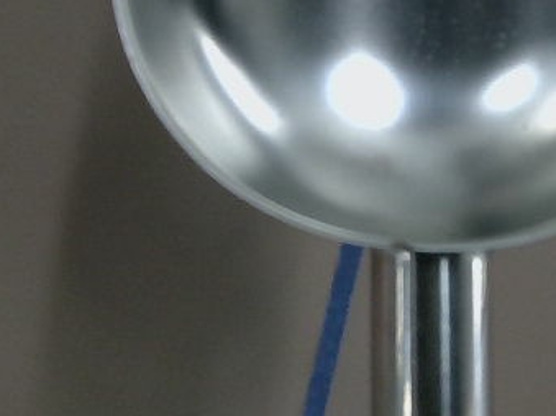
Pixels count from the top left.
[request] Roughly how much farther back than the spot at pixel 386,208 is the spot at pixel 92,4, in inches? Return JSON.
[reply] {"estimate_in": 6.5}
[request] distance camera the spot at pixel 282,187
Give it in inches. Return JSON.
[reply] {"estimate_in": 5.7}
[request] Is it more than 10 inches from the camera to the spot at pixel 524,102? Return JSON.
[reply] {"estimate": false}
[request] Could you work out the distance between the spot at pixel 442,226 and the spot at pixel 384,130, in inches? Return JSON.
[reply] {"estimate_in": 0.9}
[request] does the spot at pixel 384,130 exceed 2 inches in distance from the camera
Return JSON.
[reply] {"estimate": true}
